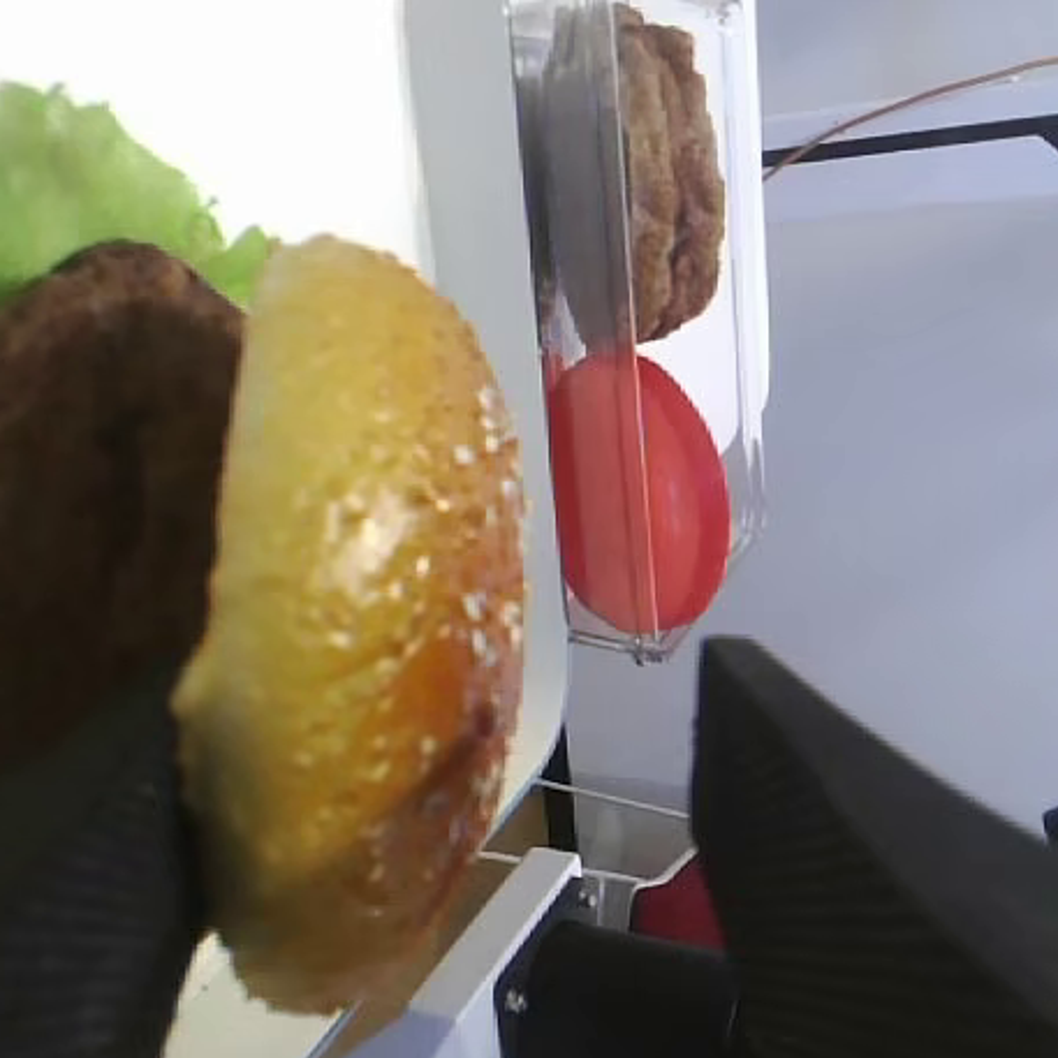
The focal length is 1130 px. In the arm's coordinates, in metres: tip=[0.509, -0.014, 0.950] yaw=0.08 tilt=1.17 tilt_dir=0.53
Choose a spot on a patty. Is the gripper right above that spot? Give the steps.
Patty: pixel (35, 522)
Where the gripper would land: (461, 764)
Offset right in the picture ~ -0.010 m
Offset up in the picture ~ 0.026 m
Picture right, in the arm's axes = (cos(yaw), sin(yaw)) = (cos(0.08), sin(0.08)) = (0.997, 0.080)
Picture up, in the arm's axes = (-sin(yaw), cos(yaw)) = (-0.080, 0.997)
Move = offset right * picture right + offset up * picture up = -0.010 * (0.997, 0.080) + 0.026 * (-0.080, 0.997) = (-0.012, 0.025) m
Goal = tip + move = (0.509, -0.014) + (-0.012, 0.025) = (0.497, 0.011) m
Distance to move = sqrt((-0.012)**2 + 0.025**2) = 0.028 m
Lined up (within 0.02 m)? 0.028 >= 0.02, so no
